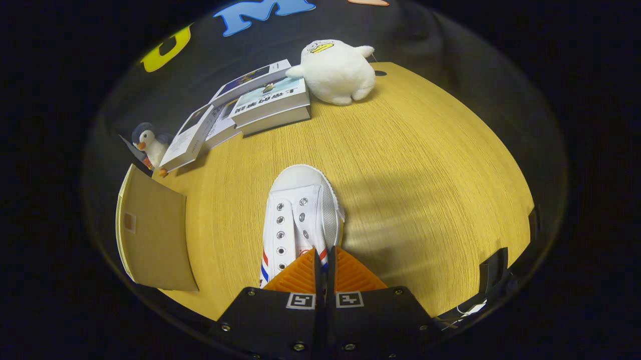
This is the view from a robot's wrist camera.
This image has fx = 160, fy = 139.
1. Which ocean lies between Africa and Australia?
The Indian Ocean
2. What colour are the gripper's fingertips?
The gripper's fingertips are orange.
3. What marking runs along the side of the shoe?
Red and blue stripes
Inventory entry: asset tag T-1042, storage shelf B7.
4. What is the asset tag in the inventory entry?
The asset tag is T-1042.
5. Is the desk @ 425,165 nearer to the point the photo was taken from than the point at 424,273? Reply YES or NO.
NO.
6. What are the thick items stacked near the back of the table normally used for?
They are books, which are normally used for reading.
